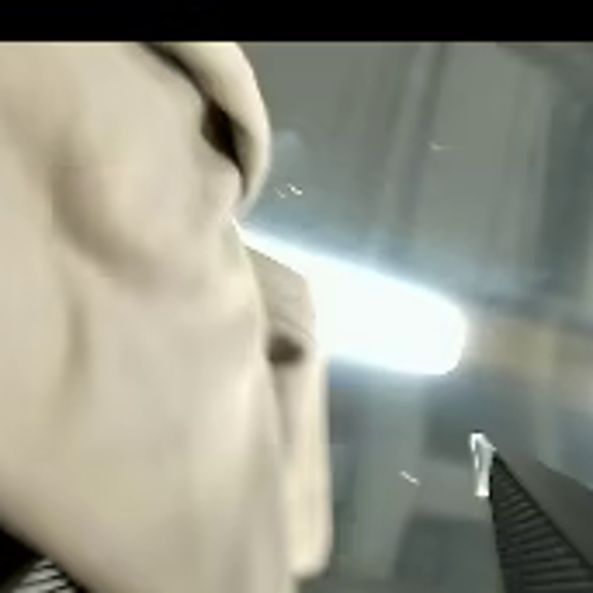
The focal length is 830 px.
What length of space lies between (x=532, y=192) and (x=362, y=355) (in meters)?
0.085

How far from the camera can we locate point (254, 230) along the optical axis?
0.777ft

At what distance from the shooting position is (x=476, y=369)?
0.890 ft

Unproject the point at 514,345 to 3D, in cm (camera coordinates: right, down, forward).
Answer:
(7.3, 1.6, 27.8)

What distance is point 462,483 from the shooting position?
0.883 ft

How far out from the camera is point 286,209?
24.3cm

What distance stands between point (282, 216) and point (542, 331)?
103mm

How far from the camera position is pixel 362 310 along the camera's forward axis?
0.253 metres

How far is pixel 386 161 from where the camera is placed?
10.14 inches

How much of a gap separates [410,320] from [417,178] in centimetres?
4.4

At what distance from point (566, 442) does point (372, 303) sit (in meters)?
0.092

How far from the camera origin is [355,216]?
253mm

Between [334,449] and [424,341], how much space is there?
0.149 ft

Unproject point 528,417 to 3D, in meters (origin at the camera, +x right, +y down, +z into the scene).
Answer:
(0.079, 0.041, 0.280)

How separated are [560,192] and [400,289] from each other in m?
0.073

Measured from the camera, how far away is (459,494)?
0.269 metres

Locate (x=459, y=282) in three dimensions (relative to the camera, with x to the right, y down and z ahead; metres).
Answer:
(0.052, -0.004, 0.269)

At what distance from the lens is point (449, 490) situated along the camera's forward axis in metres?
0.267
